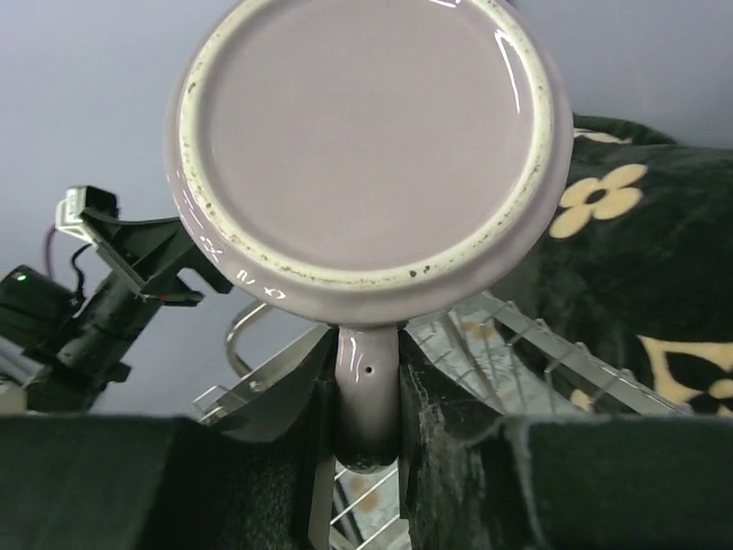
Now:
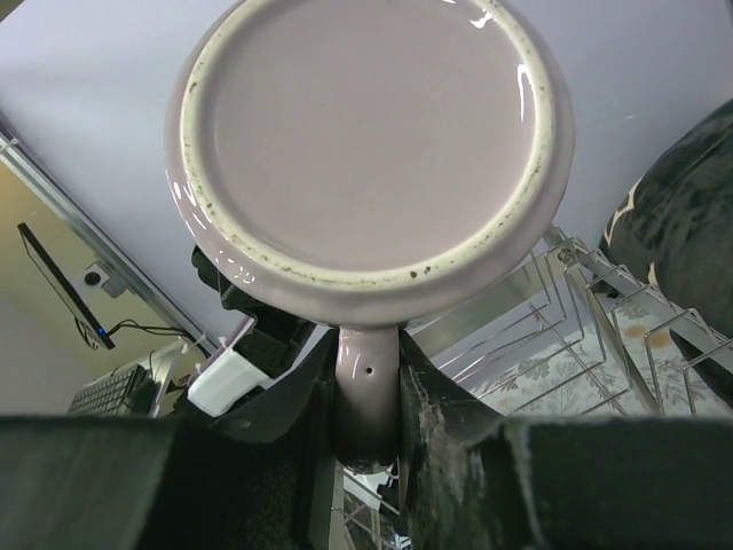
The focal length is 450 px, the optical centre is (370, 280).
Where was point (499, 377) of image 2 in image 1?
hidden
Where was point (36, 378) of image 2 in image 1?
out of view
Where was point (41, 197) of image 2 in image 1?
out of view
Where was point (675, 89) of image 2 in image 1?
hidden
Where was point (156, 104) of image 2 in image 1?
out of view
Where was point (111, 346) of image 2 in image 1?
out of view
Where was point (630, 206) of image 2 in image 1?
hidden
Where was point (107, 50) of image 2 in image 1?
out of view
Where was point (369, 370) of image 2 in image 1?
moved
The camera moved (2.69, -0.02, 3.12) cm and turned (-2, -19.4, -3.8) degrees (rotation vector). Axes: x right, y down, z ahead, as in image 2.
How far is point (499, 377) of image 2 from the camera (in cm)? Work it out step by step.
Match in image 1: hidden, so can't triangulate
Estimated depth ≈ 83.5 cm
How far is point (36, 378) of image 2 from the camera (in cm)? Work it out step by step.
Match in image 1: out of view, so can't triangulate
Estimated depth ≈ 217.4 cm
